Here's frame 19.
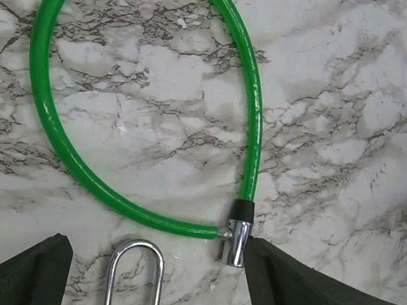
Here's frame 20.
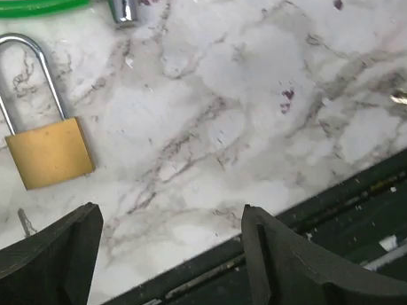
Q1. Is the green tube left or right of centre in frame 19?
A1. left

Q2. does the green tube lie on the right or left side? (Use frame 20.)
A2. left

